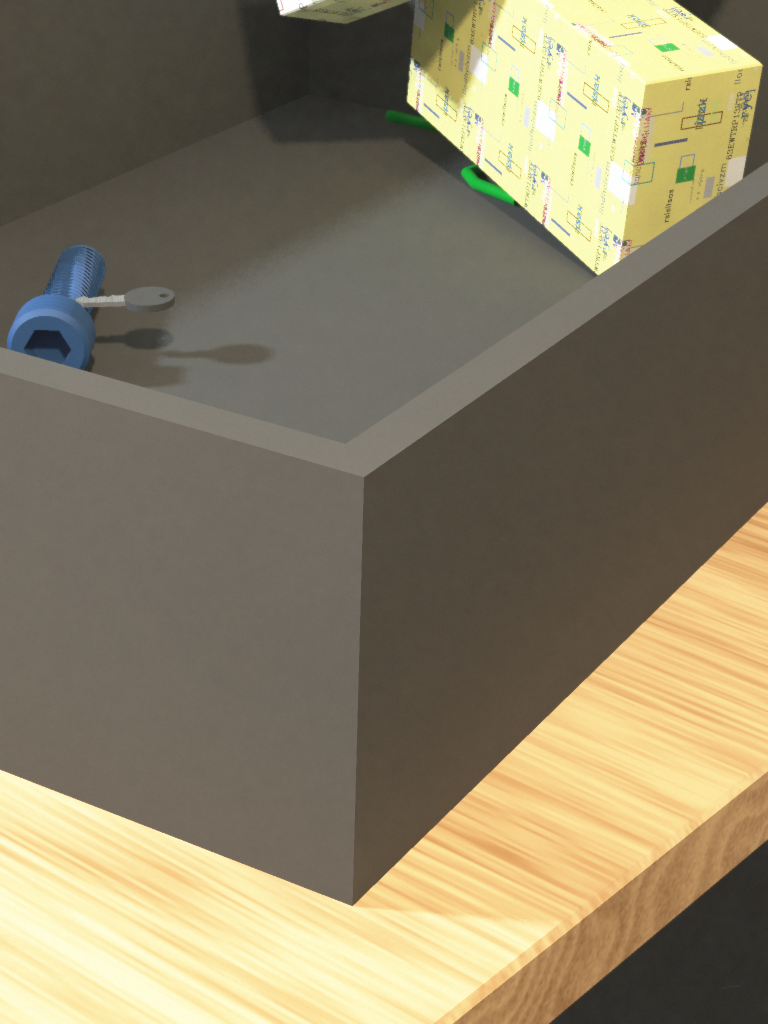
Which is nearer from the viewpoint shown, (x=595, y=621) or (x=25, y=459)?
(x=25, y=459)

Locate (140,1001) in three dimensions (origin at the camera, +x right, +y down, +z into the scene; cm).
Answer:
(-5.7, 11.5, 53.2)

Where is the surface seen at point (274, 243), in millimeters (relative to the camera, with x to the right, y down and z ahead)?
(-48, -117, 988)

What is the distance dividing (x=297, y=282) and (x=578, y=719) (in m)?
0.348

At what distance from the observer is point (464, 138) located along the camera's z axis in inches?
40.81

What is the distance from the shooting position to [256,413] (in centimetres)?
82.7

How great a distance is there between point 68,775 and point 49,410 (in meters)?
0.107

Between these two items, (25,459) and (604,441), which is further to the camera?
(604,441)

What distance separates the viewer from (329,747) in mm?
551

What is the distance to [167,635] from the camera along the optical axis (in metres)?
0.565

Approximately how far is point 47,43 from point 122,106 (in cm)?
6.7

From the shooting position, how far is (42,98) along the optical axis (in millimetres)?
1000

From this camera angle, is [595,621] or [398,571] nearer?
[398,571]

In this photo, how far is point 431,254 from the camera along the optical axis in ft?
3.219

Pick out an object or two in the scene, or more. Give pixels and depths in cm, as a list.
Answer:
- box (588, 110): 93.4 cm
- key (135, 300): 85.5 cm

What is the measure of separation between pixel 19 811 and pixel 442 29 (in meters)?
0.540

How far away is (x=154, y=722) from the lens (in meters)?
0.580

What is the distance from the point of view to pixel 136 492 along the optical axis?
55.2cm
